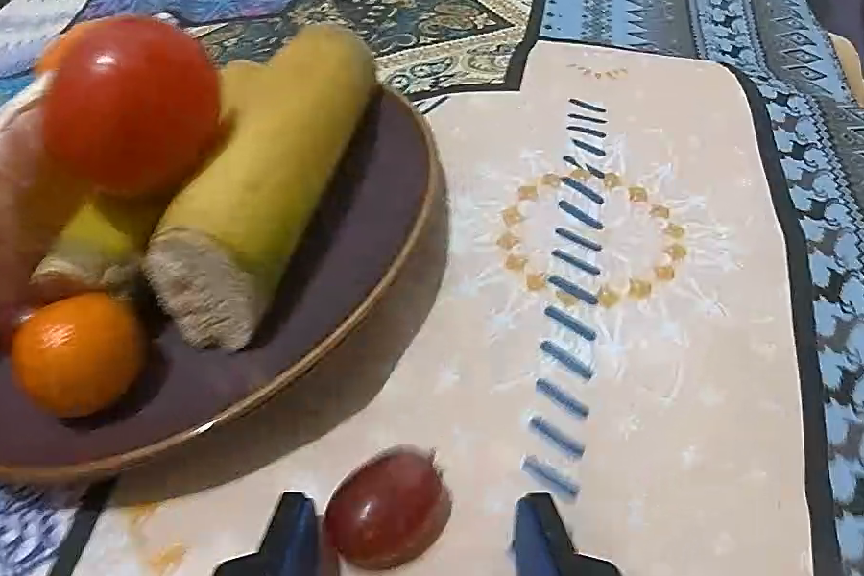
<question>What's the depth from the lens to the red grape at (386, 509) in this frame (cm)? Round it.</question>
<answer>Around 11 cm.</answer>
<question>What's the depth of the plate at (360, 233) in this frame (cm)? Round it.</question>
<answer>Around 15 cm.</answer>
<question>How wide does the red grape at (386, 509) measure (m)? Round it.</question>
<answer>0.03 m or so.</answer>
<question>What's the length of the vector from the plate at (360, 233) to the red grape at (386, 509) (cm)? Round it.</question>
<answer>About 8 cm, straight-line.</answer>
